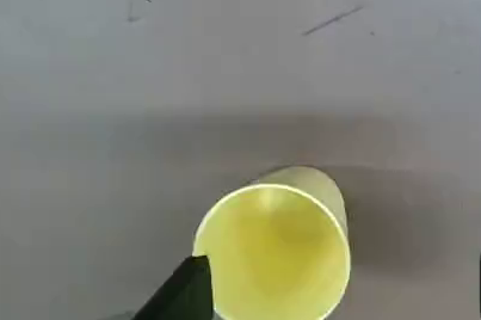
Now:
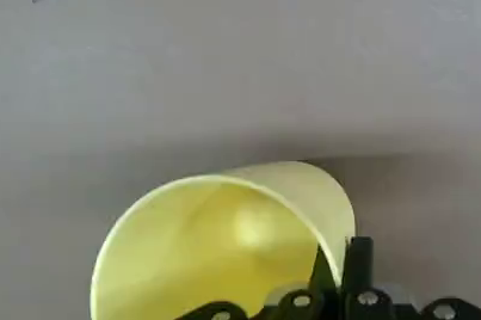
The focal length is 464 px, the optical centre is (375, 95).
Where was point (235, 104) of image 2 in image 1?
[270, 110]
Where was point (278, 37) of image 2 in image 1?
[306, 66]
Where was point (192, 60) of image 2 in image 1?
[242, 75]
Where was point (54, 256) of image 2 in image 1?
[127, 204]
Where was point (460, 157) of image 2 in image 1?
[424, 162]
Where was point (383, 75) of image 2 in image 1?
[377, 101]
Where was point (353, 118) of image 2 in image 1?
[353, 128]
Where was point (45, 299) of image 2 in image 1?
[119, 234]
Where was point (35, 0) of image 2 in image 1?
[130, 19]
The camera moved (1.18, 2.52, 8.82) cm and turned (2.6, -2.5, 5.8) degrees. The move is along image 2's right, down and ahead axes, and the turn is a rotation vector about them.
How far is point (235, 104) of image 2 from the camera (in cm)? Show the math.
Same point in image 1: (270, 110)
Lens distortion: small
With the camera's turn undone = (270, 110) rotated by (-2.6, 2.5, -5.8) degrees = (294, 140)
Shift in x = 294 − 235 = 59 px
Pixels from centre = 294 − 375 = -81 px
Depth = (focal length × move right − pixels from centre × move ahead) / shift = (464 × 1.18 − (-81) × 8.82) / 59 = (547.52 − (-714.42)) / 59 = 1261.94 / 59 = 21.4 cm
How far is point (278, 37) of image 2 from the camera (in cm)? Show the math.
Same point in image 1: (306, 66)
Lens distortion: small
With the camera's turn undone = (306, 66) rotated by (-2.6, 2.5, -5.8) degrees = (325, 93)
Shift in y = 93 − 37 = 56 px
Pixels from centre = 93 − 95 = -2 px
Depth = (focal length × move down − pixels from centre × move ahead) / shift = (464 × 2.52 − (-2) × 8.82) / 56 = (1169.28 − (-17.64)) / 56 = 1186.92 / 56 = 21.2 cm
